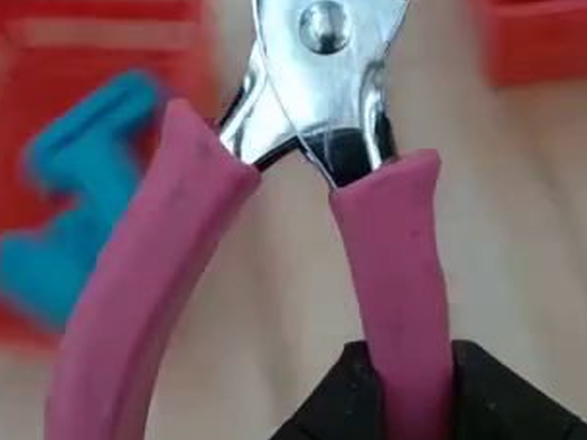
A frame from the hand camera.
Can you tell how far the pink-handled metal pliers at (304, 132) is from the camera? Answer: 83 millimeters.
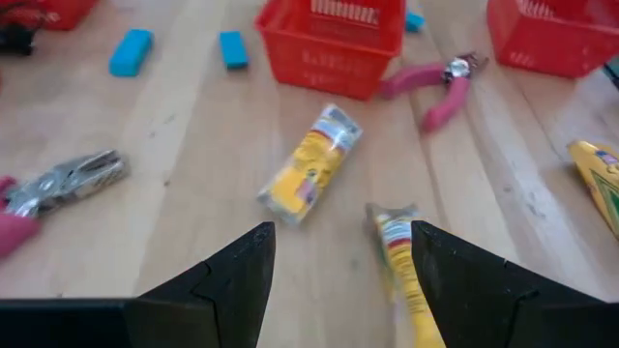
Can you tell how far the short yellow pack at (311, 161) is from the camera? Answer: 207 millimeters.
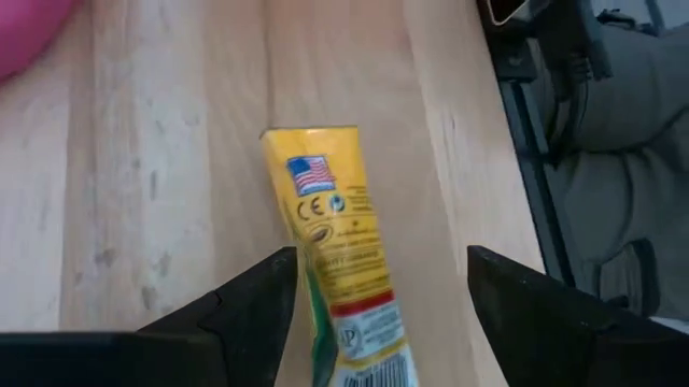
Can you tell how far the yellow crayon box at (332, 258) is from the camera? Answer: 108 millimeters.
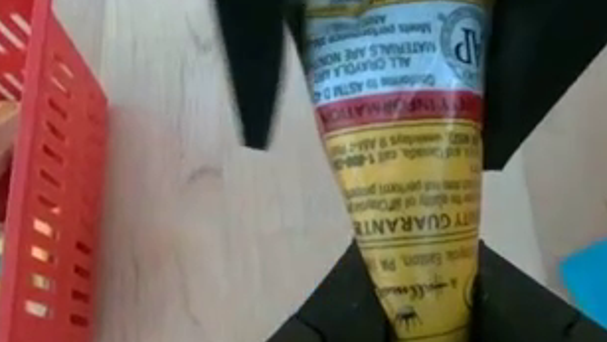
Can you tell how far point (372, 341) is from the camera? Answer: 70 millimeters.
